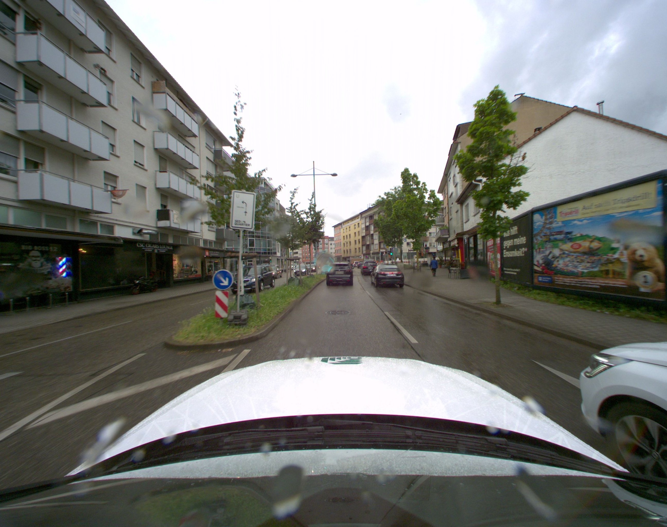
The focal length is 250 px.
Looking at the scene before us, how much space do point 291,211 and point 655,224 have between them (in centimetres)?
1227

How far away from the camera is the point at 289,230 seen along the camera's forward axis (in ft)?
42.5

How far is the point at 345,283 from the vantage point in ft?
53.3

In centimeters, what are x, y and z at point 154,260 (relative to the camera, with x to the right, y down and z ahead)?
(-1760, -16, 2395)

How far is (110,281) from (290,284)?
431 inches

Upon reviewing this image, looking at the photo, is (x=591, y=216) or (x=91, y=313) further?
(x=91, y=313)

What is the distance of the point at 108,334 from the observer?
603 cm

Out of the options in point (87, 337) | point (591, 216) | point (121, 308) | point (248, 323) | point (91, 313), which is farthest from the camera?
point (121, 308)

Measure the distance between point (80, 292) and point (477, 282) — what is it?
21.3m

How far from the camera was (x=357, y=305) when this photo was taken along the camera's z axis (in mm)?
8956

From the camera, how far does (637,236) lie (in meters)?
5.68

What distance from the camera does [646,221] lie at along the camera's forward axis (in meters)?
5.50

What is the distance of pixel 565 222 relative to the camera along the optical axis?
751cm

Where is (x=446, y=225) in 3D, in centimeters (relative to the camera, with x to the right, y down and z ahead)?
(1736, -579, 4012)

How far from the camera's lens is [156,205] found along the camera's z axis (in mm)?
18167

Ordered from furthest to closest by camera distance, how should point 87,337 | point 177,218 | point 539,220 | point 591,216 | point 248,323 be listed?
point 177,218 > point 539,220 > point 591,216 > point 87,337 > point 248,323

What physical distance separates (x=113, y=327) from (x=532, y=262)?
43.6ft

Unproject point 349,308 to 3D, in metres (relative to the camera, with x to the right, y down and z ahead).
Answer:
(0.37, 1.50, 8.13)

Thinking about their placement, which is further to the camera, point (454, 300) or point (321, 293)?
point (321, 293)

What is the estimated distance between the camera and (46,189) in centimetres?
1035

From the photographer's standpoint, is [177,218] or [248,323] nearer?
[248,323]

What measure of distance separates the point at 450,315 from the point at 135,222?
19101 mm

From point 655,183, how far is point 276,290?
11.3m
